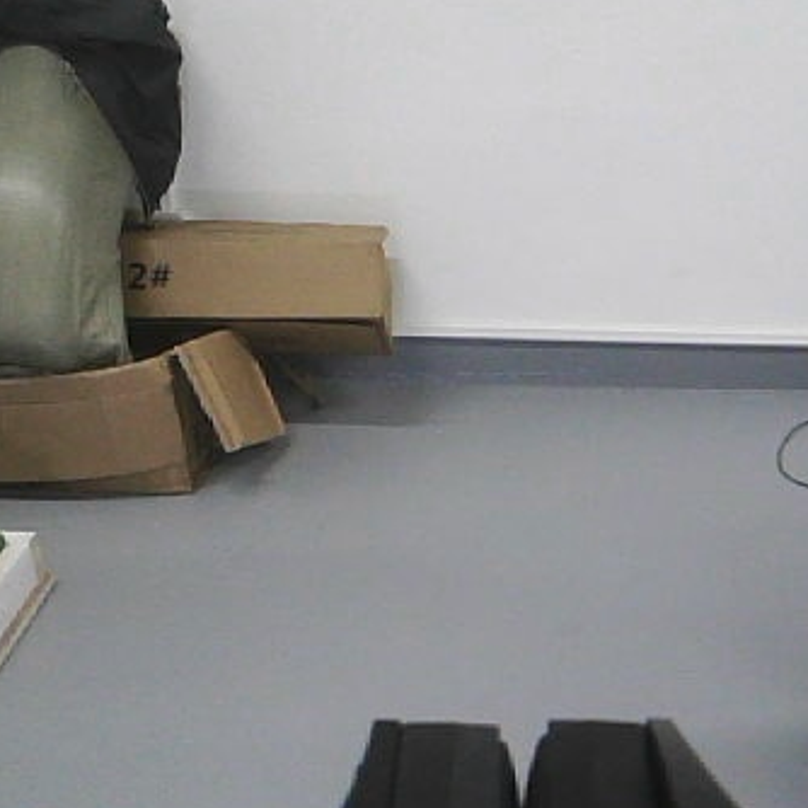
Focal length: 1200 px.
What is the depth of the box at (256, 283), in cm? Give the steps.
Physical size: about 25.0 cm
Edge pixels: (255, 349), (257, 223)
Apparent size = sqrt((257 - 255)^2 + (349 - 223)^2) = 126 px
Distance = focal length * physical size / apparent size = 1200 * 25.0 / 126 = 238.1 cm
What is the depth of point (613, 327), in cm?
254.6
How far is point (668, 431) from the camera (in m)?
2.398
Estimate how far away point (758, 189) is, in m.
2.392
